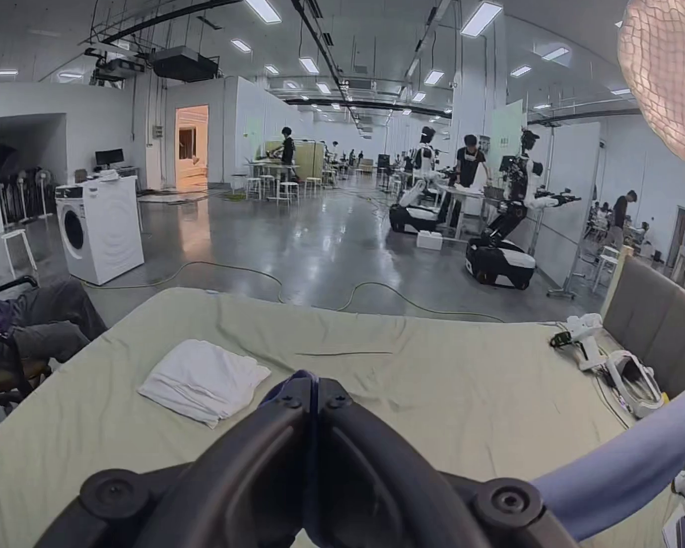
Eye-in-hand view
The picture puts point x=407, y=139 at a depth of 20 feet.
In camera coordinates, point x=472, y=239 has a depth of 9 feet.
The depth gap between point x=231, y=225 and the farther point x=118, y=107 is 3 feet.
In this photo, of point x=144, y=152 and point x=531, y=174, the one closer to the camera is point x=531, y=174.
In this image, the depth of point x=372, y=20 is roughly 16 feet.
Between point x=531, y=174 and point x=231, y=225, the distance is 12 feet.
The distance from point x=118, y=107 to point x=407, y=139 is 24 feet.
